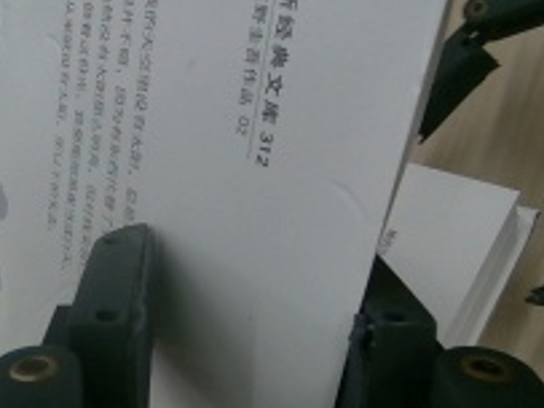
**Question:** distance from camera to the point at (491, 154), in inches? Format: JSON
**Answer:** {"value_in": 10.2}

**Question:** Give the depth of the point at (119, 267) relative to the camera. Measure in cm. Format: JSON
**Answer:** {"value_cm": 8.7}

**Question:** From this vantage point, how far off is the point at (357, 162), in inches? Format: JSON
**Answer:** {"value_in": 3.3}

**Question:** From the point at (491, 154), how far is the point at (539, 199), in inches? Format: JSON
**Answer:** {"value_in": 1.0}

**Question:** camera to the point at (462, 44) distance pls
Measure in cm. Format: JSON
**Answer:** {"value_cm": 20.7}

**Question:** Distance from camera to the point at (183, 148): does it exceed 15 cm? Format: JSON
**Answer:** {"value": false}

